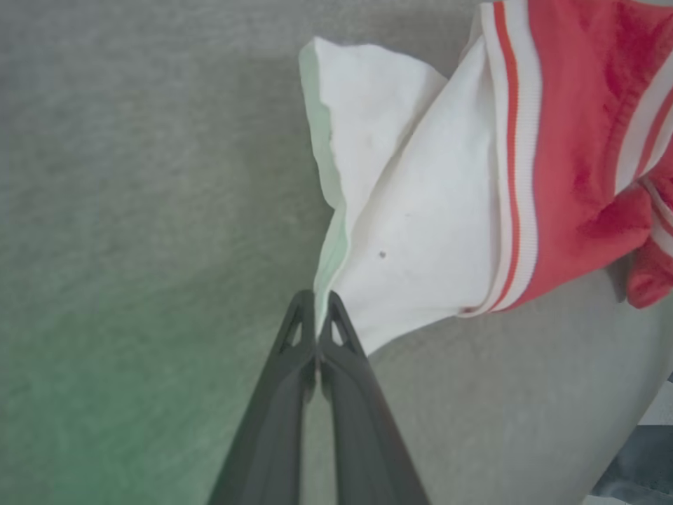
I'd like the distance from the camera to pixel <222, 445>.
128 millimetres
Pixel <181, 177> closer than 54 millimetres to the lens? Answer yes or no.
No
is pixel <527, 127> behind pixel <179, 362> depth-wise
Answer yes or no.
Yes
Taking 200 millimetres as the threshold, is pixel <262, 50> beyond it from the camera? Answer yes or no.
No
Is the separation between pixel <416, 437> and the camera under 120 millimetres? Answer yes or no.
No
Report the depth value at pixel <152, 410>.
118 millimetres
Measure the straight-line distance from pixel <416, 437> to pixel <181, 177>.
161 millimetres
